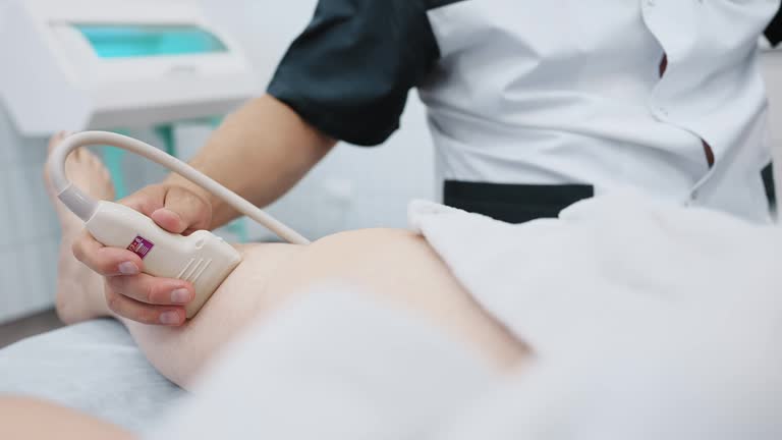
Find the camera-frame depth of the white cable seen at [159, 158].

Roughly 1.112 m.

